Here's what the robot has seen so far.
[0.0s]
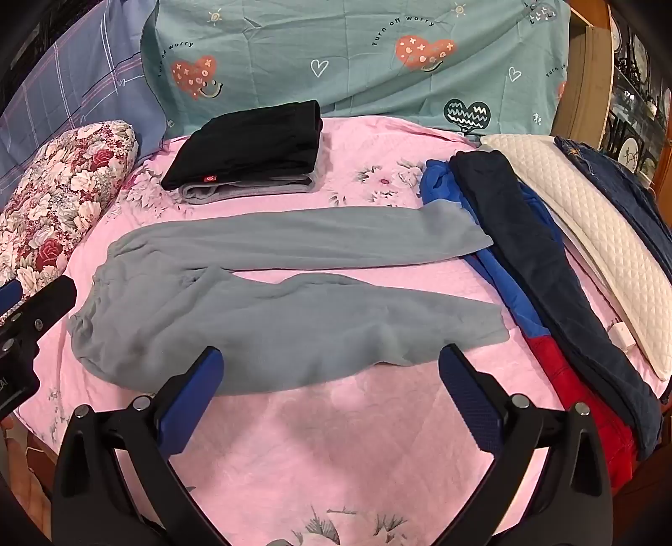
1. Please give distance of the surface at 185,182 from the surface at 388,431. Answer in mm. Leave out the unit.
453
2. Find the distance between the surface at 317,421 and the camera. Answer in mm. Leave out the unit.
196
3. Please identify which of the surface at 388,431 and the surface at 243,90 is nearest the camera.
surface at 388,431
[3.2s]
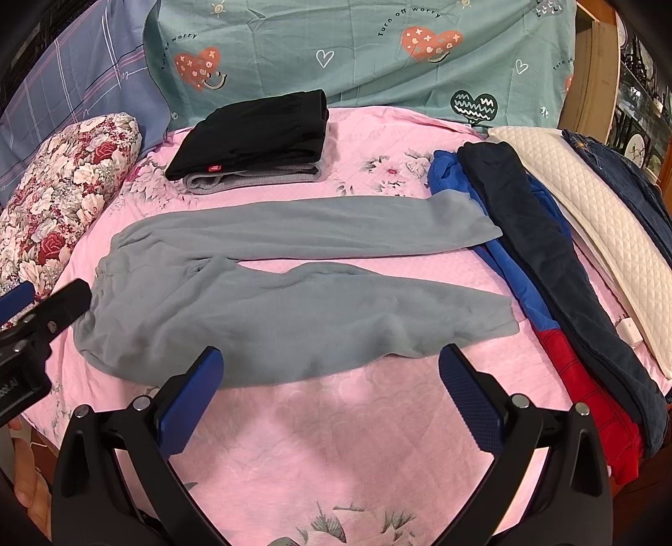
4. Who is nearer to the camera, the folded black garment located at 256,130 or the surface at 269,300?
surface at 269,300
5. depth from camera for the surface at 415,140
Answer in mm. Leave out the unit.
500
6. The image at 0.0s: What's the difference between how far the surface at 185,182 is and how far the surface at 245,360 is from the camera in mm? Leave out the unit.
128
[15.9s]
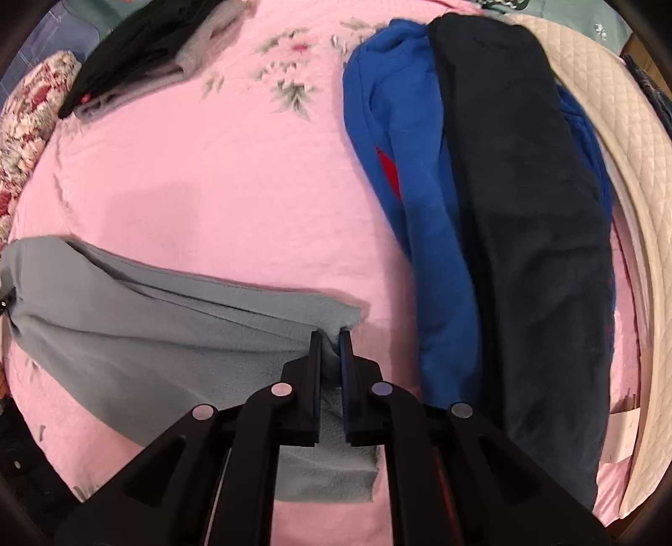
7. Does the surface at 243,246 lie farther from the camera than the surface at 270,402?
yes
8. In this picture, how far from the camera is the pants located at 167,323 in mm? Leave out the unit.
122
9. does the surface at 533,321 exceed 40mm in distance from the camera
yes
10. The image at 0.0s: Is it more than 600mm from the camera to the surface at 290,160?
no
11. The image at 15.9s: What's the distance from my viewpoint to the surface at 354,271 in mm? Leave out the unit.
136
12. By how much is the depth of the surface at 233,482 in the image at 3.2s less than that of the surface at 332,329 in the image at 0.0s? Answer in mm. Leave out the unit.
121
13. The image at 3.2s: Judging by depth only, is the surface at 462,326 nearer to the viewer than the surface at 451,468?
no
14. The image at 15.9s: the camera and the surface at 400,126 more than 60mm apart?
yes
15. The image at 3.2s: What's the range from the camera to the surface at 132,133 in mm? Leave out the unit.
457
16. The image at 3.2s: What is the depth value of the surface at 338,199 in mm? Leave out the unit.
385
